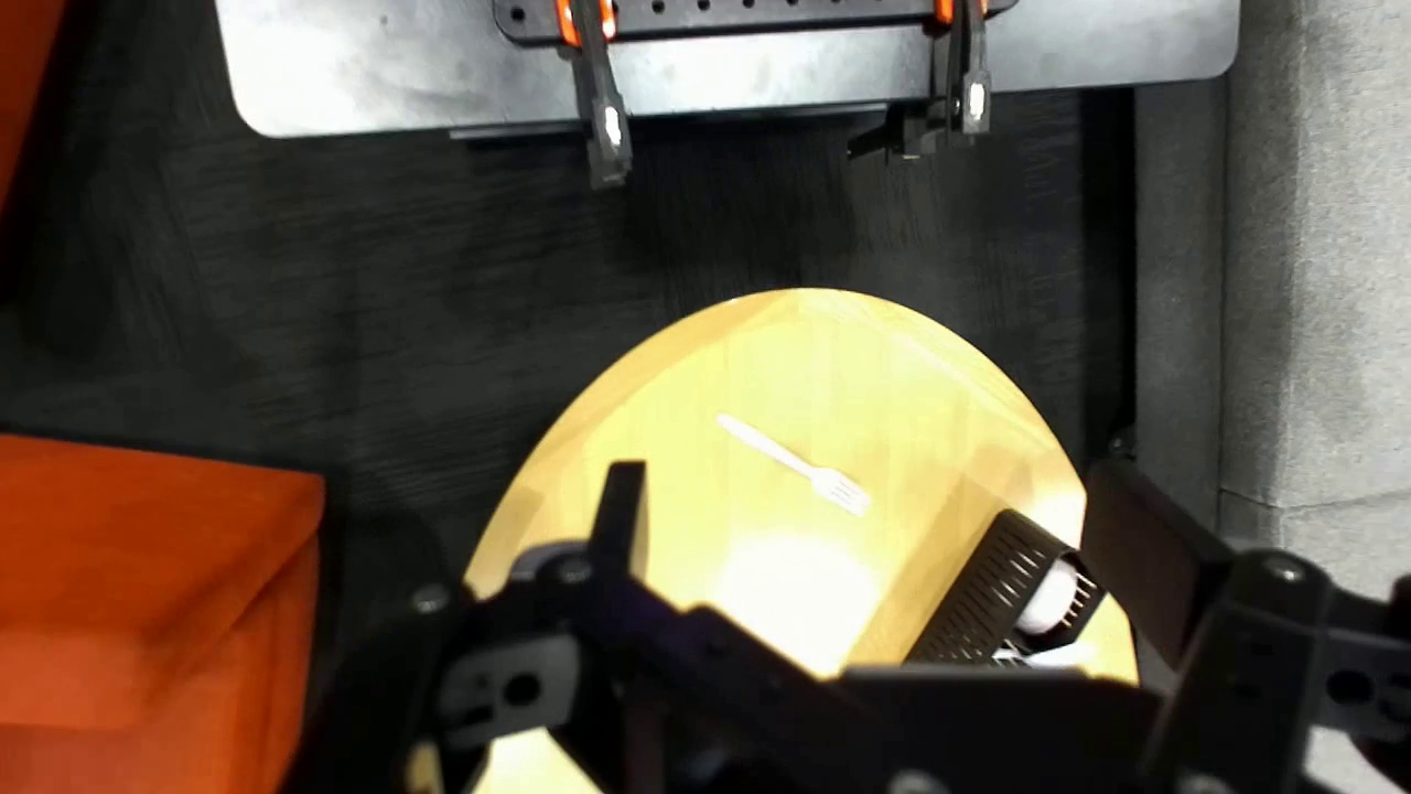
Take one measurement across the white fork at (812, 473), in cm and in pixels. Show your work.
True span ~ 16.4 cm
Edges: (717, 420), (868, 505)
Span in pixels = sqrt((868 - 717)**2 + (505 - 420)**2) = 173 px
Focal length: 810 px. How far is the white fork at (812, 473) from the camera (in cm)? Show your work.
Distance from the camera = focal length * true span / span in pixels = 810 * 16.4 / 173 = 76.8 cm
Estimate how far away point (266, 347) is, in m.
1.14
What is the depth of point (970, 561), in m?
0.77
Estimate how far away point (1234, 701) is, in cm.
8.2
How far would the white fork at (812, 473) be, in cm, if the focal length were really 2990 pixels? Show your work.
Distance from the camera = focal length * true span / span in pixels = 2990 * 16.4 / 173 = 283.4 cm
